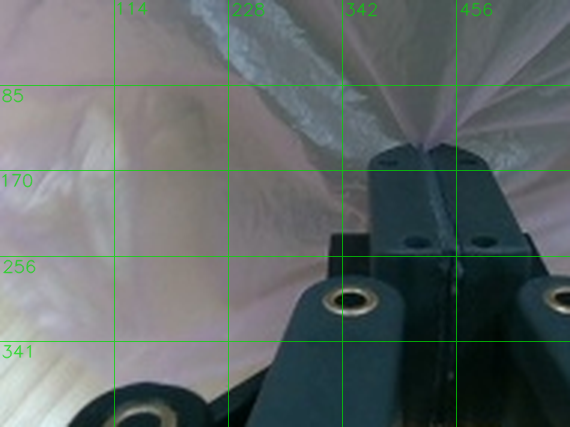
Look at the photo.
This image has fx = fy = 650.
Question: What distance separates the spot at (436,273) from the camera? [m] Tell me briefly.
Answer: I'd estimate 0.082 m.

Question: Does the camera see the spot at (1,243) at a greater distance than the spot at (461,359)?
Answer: Yes

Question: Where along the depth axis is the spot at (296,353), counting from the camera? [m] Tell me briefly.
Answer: About 0.067 m from the camera.

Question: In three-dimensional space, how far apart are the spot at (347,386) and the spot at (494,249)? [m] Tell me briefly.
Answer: It's about 0.030 m.

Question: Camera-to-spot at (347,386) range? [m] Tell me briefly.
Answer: The spot at (347,386) sits about 0.062 m away.

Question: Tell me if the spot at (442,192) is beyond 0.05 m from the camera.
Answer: Yes

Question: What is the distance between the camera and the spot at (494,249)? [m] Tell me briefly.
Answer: About 0.081 m.

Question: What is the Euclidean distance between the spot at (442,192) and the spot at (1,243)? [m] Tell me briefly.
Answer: I'd say 0.174 m.

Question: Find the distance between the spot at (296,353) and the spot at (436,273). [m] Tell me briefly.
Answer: About 0.024 m, straight-line.

